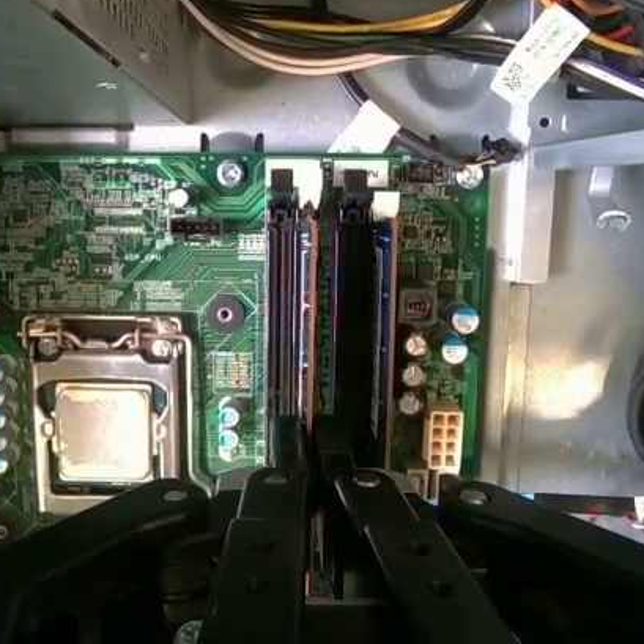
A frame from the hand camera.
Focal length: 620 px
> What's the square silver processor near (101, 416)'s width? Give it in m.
Approximately 0.030 m
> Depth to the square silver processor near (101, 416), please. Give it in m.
Approximately 0.196 m
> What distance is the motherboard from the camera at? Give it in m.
Approximately 0.198 m
